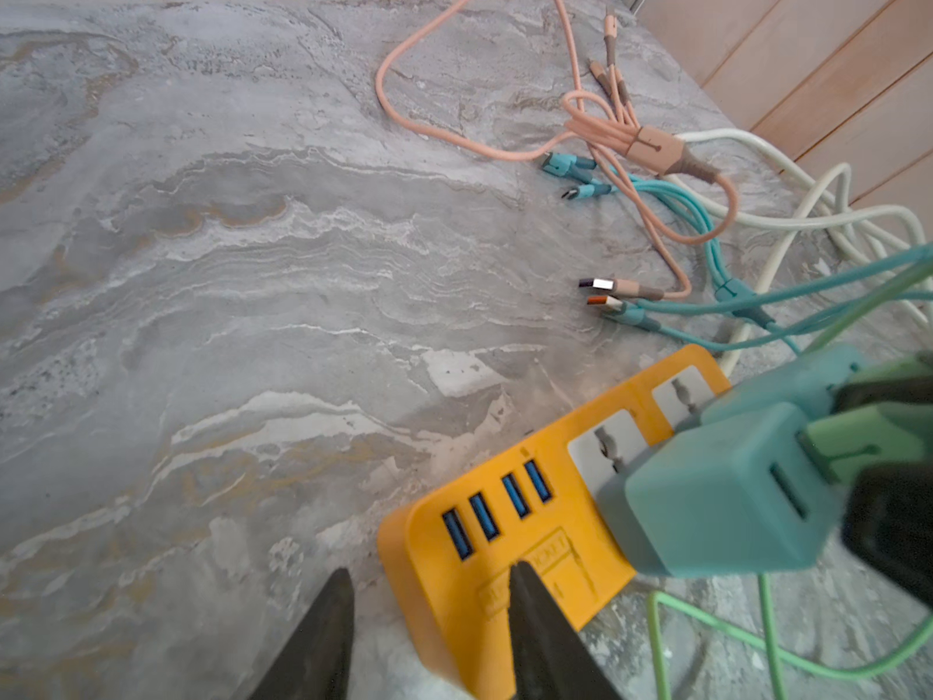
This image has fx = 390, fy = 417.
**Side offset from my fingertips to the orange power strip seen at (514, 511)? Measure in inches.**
0.9 in right

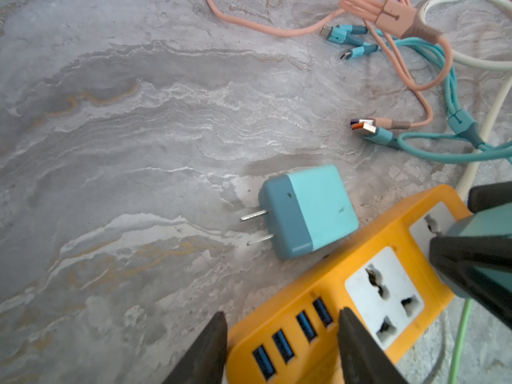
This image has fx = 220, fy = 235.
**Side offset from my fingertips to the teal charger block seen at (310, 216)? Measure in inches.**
0.5 in right

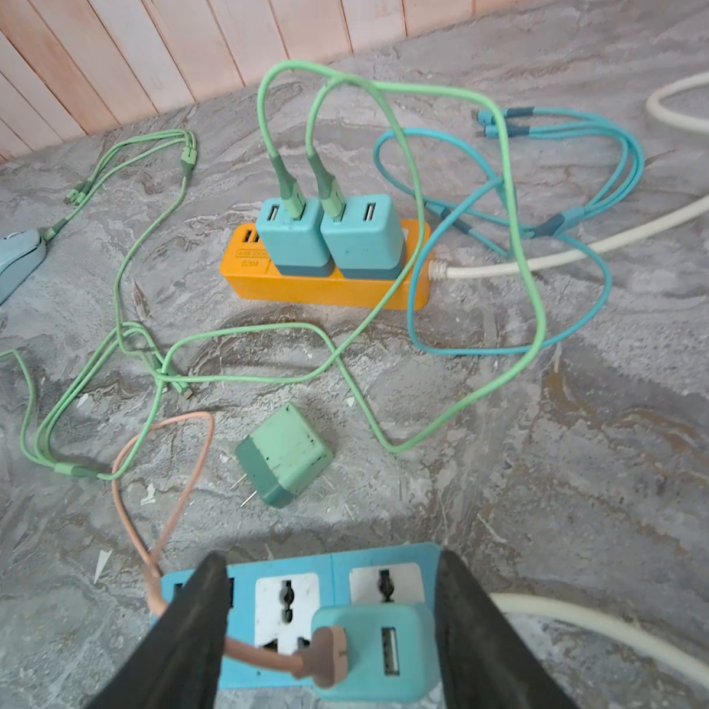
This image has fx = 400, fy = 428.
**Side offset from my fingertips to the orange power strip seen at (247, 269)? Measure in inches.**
2.7 in left

